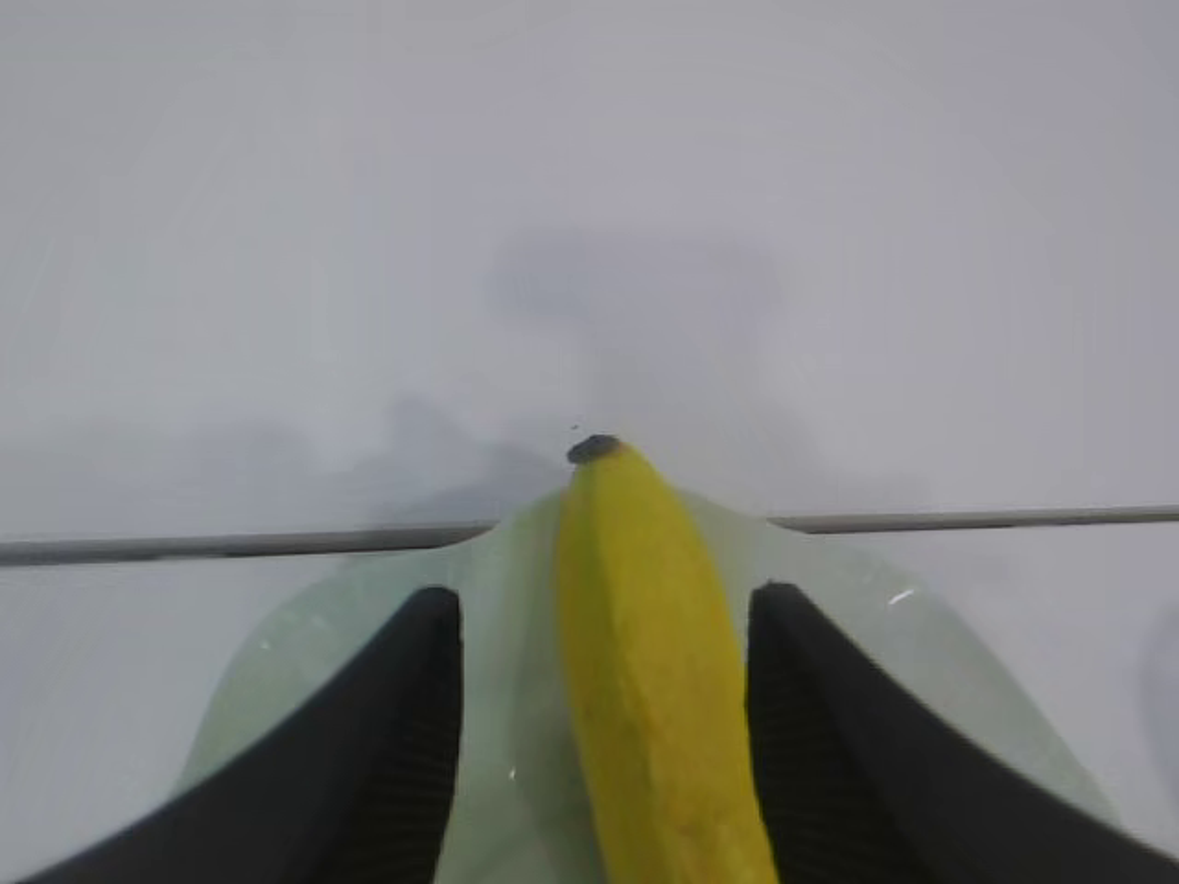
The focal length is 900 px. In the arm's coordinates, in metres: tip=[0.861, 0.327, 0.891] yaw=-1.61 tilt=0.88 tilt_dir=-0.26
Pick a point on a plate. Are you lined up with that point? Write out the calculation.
Plate: pixel (522, 827)
Going straight down, the gripper lands at: (484, 752)
Error right in the image ≈ 0.011 m
Error up in the image ≈ -0.016 m
Image right, in the arm's axes = (cos(yaw), sin(yaw)) = (cos(-1.61), sin(-1.61)) = (-0.039, -0.999)
Image up, in the arm's axes = (-sin(yaw), cos(yaw)) = (0.999, -0.039)
Move = error right × image right + error up × image up = 0.011 × (-0.039, -0.999) + (-0.016) × (0.999, -0.039) = (-0.016, -0.010) m
New position = tip + move = (0.861, 0.327) + (-0.016, -0.010) = (0.845, 0.317) m
Length of the move = √((-0.016)² + (-0.010)²) = 0.019 m
Lined up (within 0.02 m)? 0.019 < 0.02, so yes
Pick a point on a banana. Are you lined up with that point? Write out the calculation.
Banana: pixel (653, 662)
Going straight down, the gripper lands at: (484, 752)
Error right in the image ≈ 0.022 m
Error up in the image ≈ 0.009 m
Image right, in the arm's axes = (cos(yaw), sin(yaw)) = (cos(-1.61), sin(-1.61)) = (-0.039, -0.999)
Image up, in the arm's axes = (-sin(yaw), cos(yaw)) = (0.999, -0.039)
Move = error right × image right + error up × image up = 0.022 × (-0.039, -0.999) + 0.009 × (0.999, -0.039) = (0.008, -0.022) m
New position = tip + move = (0.861, 0.327) + (0.008, -0.022) = (0.869, 0.305) m
Length of the move = √(0.008² + (-0.022)²) = 0.023 m
Lined up (within 0.02 m)? 0.023 ≥ 0.02, so no
